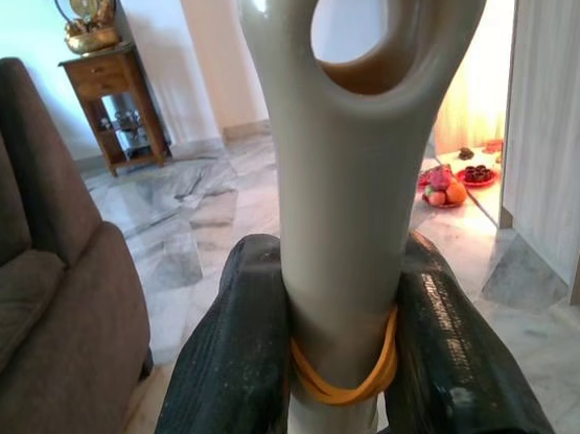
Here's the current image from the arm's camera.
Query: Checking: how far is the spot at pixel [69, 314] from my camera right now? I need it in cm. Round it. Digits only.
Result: 82
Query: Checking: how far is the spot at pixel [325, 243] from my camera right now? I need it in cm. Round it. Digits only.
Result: 6
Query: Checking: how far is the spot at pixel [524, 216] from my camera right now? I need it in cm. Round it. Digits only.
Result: 128
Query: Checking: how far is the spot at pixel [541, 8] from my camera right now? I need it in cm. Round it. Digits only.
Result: 104
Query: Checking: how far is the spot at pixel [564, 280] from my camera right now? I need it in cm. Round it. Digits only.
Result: 112
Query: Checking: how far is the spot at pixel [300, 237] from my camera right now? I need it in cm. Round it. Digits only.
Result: 6
